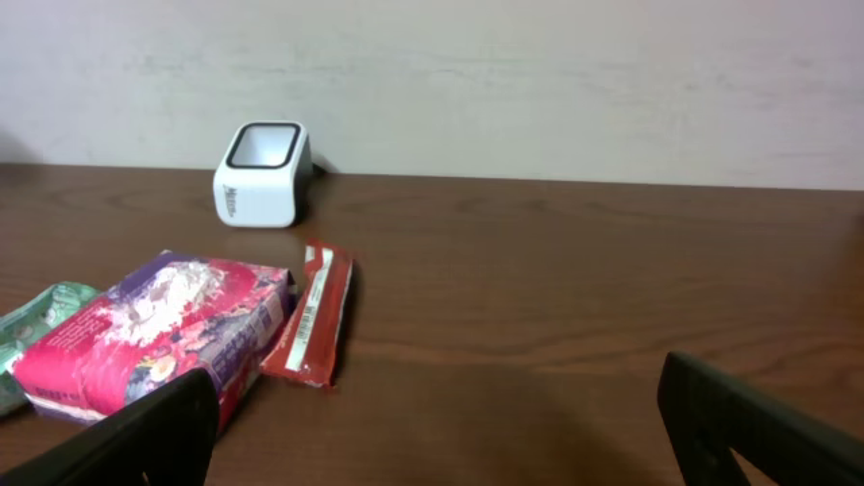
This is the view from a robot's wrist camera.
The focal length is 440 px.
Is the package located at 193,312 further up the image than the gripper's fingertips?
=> yes
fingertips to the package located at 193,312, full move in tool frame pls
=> 15.3 centimeters to the left, 8.8 centimeters down and 16.4 centimeters forward
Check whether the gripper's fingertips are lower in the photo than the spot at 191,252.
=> yes
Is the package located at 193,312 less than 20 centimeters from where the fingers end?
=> no
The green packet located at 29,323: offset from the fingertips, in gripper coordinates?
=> 26.4 centimeters to the left, 9.7 centimeters down and 16.4 centimeters forward
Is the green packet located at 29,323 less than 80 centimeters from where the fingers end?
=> yes
